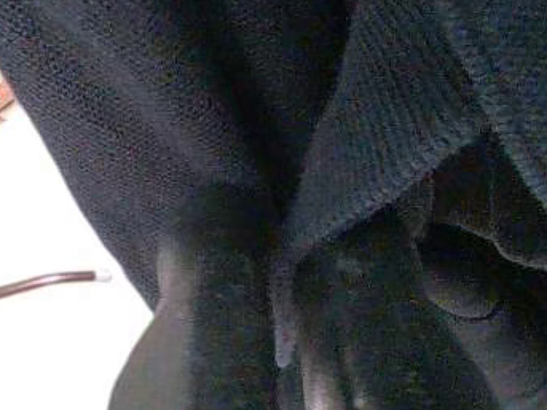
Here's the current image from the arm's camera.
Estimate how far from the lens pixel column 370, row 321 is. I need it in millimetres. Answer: The camera is 65mm from pixel column 370, row 321.
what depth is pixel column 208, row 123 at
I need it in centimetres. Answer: 9.6cm or so.
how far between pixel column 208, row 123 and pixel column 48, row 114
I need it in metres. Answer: Somewhere around 0.024m.
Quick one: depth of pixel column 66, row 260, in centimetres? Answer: 95.2cm, roughly.
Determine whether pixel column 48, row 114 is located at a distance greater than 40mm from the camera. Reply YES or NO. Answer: YES
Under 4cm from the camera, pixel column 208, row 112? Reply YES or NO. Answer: NO
